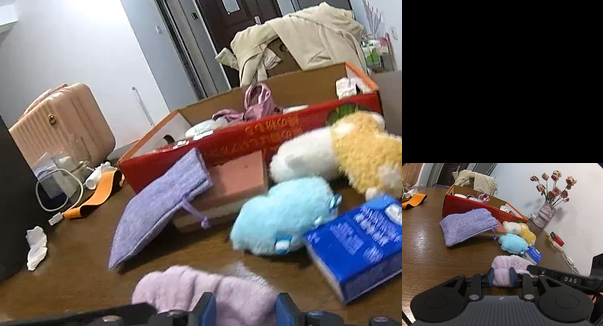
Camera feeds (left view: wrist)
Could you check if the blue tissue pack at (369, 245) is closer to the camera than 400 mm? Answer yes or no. Yes.
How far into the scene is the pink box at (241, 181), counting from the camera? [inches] About 11.1 in.
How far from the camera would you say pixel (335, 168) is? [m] About 0.247 m.
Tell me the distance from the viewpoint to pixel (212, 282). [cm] About 14.1 cm.
